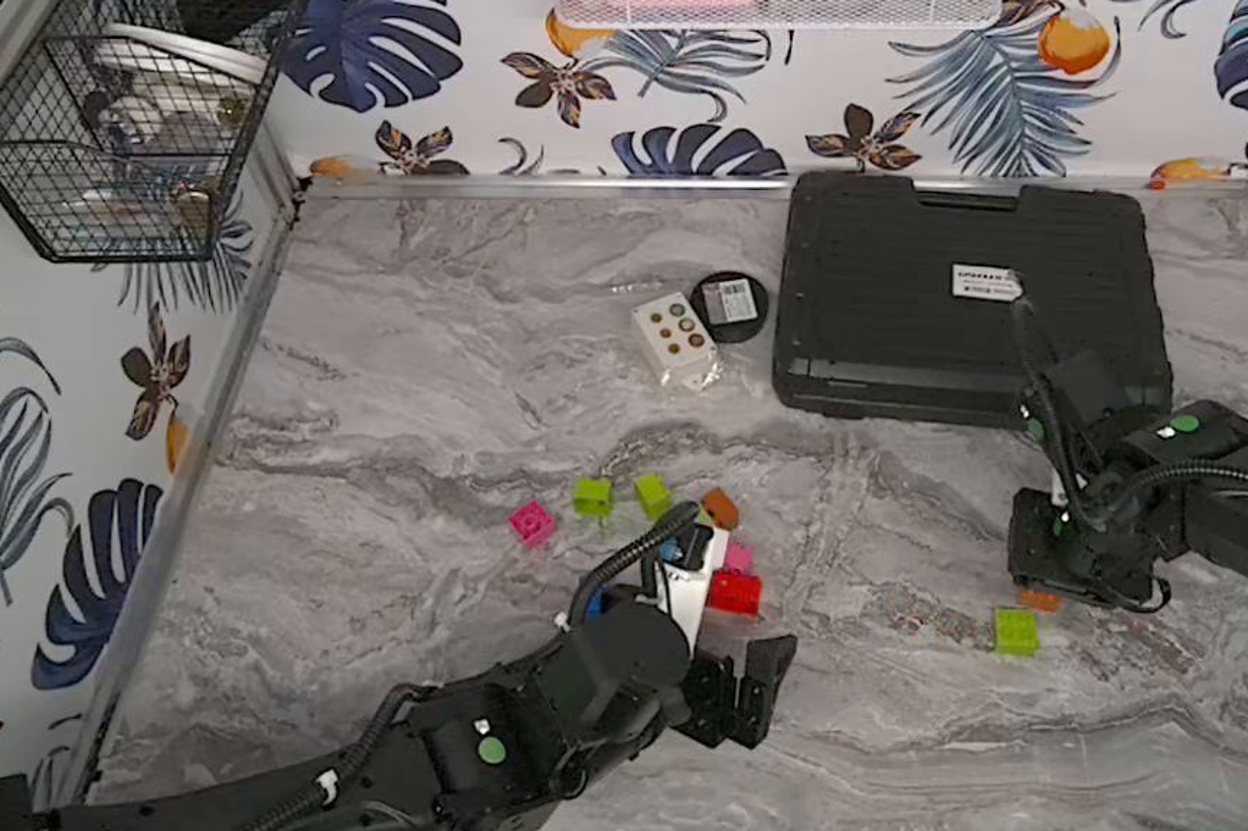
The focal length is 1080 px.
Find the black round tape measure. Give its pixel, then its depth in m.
(731, 304), 1.108 m
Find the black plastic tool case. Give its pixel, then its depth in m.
(1049, 298), 1.049 m
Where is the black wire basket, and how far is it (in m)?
(108, 115), 0.850 m
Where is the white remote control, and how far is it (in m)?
(675, 333), 1.063 m
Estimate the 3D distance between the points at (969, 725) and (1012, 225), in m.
0.505
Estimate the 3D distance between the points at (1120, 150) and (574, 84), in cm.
63.3
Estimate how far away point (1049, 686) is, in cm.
88.7
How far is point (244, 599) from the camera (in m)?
0.933
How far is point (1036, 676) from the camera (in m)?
0.889
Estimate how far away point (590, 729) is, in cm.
61.7
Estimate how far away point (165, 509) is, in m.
1.037
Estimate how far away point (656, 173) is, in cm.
128.7
